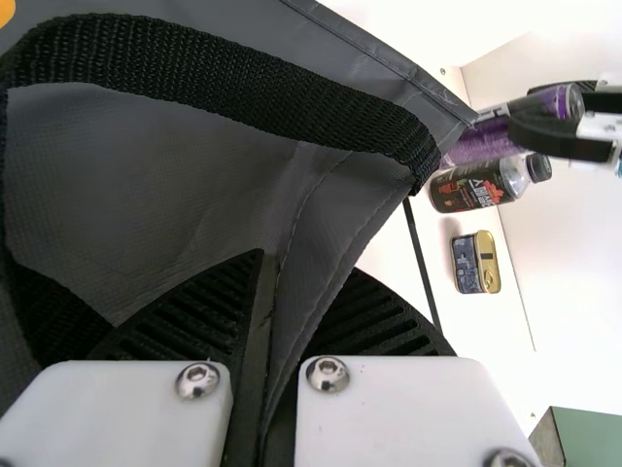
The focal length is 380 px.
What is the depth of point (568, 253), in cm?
66.3
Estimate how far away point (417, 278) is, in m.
0.533
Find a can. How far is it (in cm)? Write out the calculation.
Position in the image: (476, 268)
Endpoints: (470, 235), (479, 291)
Apparent size = sqrt((479 - 470)**2 + (291 - 235)**2) = 57 px
Actual size ~ 8.6 cm
Depth = focal length * actual size / apparent size = 380 * 8.6 / 57 = 57.3 cm
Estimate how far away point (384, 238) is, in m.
0.505
